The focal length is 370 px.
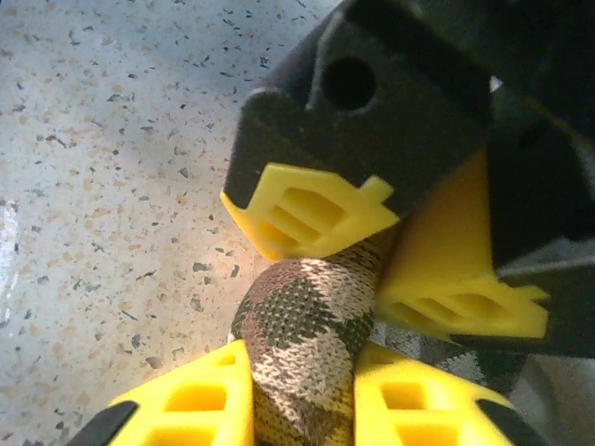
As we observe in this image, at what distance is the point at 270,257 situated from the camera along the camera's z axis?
9.4cm

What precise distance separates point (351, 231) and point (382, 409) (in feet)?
0.100

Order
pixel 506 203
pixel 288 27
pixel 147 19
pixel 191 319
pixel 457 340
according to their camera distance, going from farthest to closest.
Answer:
pixel 288 27 → pixel 147 19 → pixel 191 319 → pixel 457 340 → pixel 506 203

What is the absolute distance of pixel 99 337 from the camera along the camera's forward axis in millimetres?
97

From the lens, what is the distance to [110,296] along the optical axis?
10.0cm

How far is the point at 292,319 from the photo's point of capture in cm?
7.7

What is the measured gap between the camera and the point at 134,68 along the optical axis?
12.5 centimetres

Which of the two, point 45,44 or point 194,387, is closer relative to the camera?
point 194,387

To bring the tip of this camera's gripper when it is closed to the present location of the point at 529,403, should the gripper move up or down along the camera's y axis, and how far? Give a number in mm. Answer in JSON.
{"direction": "down", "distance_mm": 32}

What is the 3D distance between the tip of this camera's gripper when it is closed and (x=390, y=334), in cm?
4.4

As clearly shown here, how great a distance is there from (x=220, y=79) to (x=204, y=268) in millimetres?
72

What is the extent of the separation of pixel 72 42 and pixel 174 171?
2.20 inches

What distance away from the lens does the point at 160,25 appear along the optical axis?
0.439 feet

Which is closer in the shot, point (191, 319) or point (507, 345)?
point (507, 345)

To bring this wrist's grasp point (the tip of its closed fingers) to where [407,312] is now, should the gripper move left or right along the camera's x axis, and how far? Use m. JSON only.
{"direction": "right", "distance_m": 0.024}

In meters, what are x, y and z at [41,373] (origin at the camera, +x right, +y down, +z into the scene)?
(-0.064, 0.037, 0.090)

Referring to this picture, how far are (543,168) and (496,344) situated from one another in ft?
0.124

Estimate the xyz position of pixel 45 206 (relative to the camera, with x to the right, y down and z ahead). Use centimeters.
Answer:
(-7.2, -0.6, 10.2)

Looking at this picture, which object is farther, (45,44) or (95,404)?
(45,44)

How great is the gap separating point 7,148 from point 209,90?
65 mm

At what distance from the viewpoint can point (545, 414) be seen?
13.7cm

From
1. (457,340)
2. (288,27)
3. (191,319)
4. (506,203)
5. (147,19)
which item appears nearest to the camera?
(506,203)

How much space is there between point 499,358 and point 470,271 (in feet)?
0.339

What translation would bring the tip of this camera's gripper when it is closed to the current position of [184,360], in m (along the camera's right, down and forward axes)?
(-0.034, 0.003, 0.009)

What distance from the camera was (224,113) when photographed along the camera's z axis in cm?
13.2

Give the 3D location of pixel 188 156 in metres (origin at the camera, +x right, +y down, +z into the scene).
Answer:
(-0.037, -0.024, 0.122)

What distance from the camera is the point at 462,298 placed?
0.219ft
